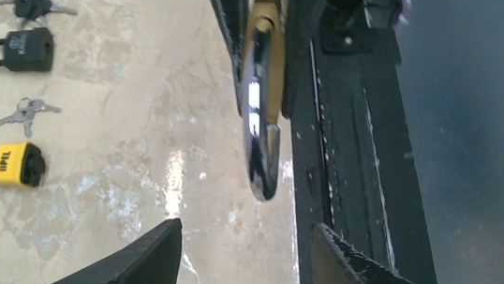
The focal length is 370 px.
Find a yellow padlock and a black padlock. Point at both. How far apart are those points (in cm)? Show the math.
Yellow padlock: at (19, 164), depth ≈ 38.3 cm
Black padlock: at (27, 47), depth ≈ 44.6 cm
Offset across the image ≈ 15.0 cm
Depth offset = 44.6 - 38.3 = 6.3 cm
Distance = √(offset across the image² + depth offset²) = √(15.0² + 6.3²) = 16.3 cm
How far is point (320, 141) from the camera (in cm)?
45.9
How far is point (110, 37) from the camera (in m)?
0.495
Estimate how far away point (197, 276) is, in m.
0.381
